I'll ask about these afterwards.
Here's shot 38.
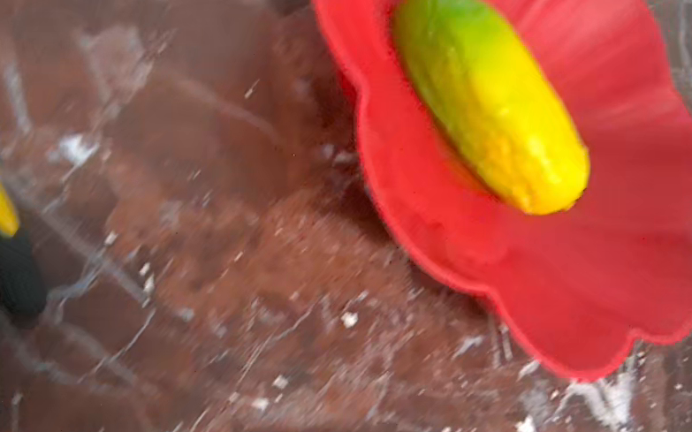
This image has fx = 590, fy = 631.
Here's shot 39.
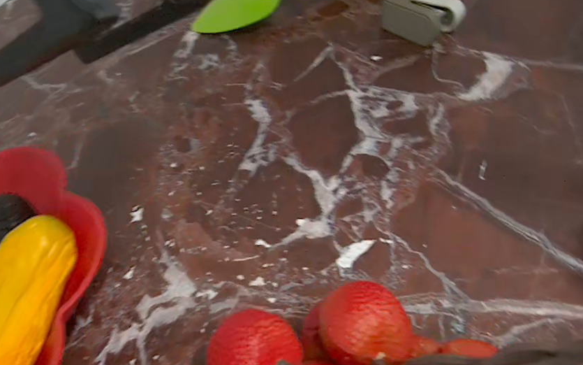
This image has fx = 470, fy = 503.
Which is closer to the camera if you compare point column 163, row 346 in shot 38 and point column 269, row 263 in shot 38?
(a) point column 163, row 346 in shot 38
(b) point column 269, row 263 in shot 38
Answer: (a)
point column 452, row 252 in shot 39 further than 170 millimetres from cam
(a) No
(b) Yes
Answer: (b)
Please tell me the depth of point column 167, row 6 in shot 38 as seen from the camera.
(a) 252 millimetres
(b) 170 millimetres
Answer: (a)
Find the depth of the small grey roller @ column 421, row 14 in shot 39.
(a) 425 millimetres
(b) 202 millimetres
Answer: (a)
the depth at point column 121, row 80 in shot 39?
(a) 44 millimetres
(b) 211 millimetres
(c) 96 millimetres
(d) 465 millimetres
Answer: (d)
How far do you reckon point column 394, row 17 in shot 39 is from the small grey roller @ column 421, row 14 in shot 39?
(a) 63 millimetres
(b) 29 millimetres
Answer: (b)
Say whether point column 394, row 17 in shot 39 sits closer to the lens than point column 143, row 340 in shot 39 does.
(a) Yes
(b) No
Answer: (b)
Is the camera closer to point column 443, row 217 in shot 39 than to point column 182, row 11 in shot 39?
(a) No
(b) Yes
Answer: (a)
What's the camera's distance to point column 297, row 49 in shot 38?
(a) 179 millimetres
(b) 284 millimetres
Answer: (b)
